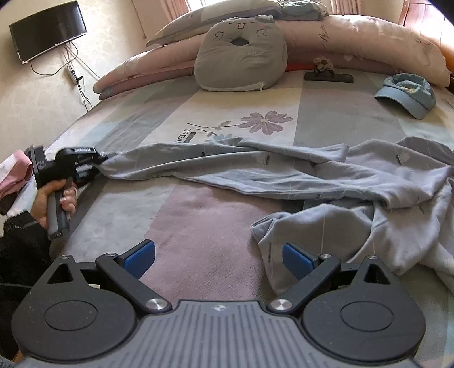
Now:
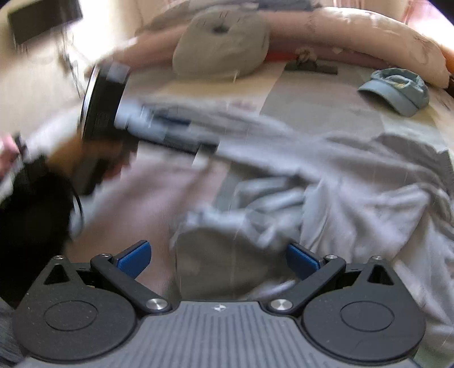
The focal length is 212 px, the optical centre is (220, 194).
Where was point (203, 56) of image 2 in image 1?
[227, 68]
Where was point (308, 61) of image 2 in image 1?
[325, 71]
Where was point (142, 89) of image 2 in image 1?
[165, 101]
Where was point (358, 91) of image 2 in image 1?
[375, 98]
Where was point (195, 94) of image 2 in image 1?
[226, 106]
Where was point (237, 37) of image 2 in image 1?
[259, 48]
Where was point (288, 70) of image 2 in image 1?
[308, 79]
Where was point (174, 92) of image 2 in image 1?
[202, 104]
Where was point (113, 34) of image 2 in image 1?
[117, 47]
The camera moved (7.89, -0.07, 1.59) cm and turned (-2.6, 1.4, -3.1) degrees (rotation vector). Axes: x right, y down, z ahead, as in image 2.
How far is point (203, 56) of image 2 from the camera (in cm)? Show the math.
Same point in image 1: (227, 68)
Lens distortion: too large to triangulate
Depth ~ 52.5 cm
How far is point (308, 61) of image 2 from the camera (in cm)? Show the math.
Same point in image 1: (325, 71)
Lens distortion: too large to triangulate
Depth ~ 49.3 cm
